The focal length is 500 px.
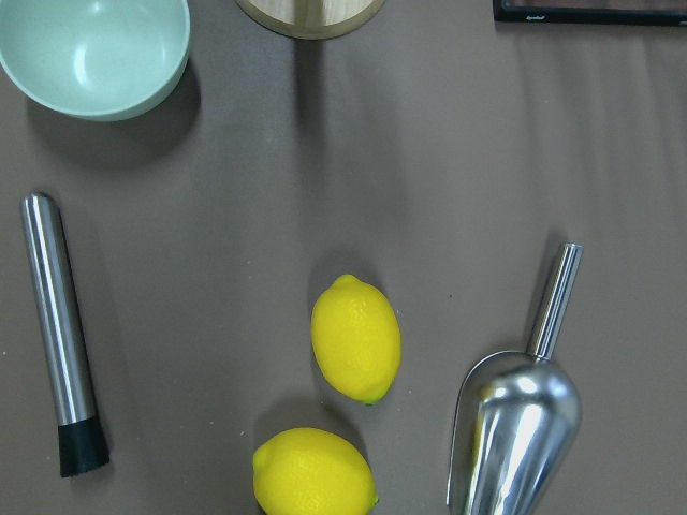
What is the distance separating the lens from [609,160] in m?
0.430

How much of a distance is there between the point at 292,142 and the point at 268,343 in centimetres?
16.5

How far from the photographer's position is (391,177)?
412 mm

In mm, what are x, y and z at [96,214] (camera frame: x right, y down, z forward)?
(-195, -33, 389)

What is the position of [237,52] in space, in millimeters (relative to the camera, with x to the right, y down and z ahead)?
(-89, -170, 413)

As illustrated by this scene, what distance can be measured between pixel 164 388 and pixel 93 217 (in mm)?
145

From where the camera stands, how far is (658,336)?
41.6 centimetres

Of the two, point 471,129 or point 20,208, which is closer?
point 20,208

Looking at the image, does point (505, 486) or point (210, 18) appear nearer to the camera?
point (505, 486)

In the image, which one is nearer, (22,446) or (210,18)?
(22,446)

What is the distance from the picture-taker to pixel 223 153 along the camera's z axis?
1.321 feet

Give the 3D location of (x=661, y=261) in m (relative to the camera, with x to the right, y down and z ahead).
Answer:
(0.271, 0.005, 0.424)

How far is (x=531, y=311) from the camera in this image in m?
0.410

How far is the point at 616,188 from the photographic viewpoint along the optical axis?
16.84 inches

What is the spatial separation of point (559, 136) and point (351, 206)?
19.2 centimetres

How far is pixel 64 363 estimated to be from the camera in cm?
35.5

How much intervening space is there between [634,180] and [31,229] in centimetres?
48.9

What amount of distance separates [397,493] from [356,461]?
0.221ft

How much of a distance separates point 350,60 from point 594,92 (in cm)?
21.6

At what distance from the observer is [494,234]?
41.4 cm

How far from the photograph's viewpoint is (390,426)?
390 mm
